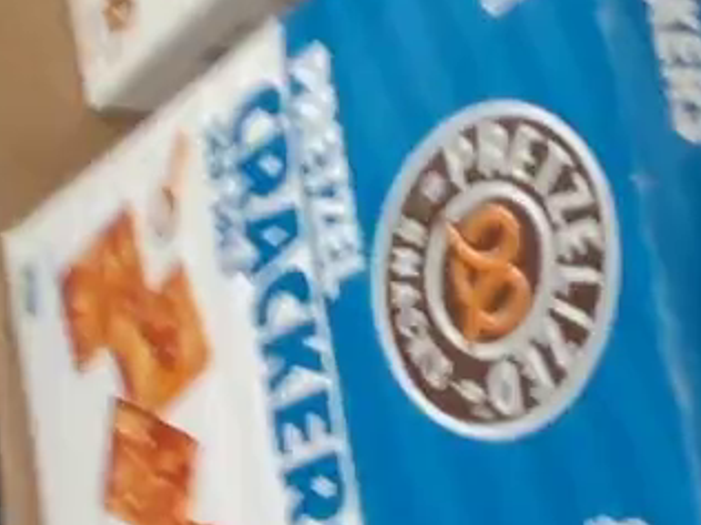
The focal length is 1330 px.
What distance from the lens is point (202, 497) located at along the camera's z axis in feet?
0.945

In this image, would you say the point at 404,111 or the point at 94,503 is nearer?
the point at 404,111

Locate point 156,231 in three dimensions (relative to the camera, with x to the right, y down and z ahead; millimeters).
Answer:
(-44, -7, 308)

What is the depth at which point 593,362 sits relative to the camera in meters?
0.204

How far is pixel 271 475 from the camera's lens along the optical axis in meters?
0.269

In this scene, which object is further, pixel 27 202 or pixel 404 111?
pixel 27 202

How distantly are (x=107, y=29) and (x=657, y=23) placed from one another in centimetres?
21.9

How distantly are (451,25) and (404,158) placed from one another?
2.5cm

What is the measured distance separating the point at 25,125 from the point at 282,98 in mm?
144

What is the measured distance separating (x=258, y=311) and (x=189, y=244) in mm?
31

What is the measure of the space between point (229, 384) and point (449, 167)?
7.6cm

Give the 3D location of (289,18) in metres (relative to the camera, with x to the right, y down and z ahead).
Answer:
(-0.012, -0.049, 0.273)

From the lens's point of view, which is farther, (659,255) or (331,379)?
(331,379)

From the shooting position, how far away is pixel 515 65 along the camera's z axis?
0.223 m

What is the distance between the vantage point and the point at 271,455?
0.269 m

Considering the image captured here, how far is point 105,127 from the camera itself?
406 millimetres

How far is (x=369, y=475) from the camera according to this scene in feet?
0.802

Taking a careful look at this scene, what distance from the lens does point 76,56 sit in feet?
1.346

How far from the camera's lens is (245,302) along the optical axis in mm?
278

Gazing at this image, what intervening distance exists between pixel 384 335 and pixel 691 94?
71 millimetres

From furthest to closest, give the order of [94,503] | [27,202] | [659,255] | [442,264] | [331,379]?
[27,202], [94,503], [331,379], [442,264], [659,255]

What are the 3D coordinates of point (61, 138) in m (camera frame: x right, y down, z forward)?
(-0.083, -0.036, 0.397)

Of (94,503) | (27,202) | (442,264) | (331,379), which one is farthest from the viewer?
(27,202)
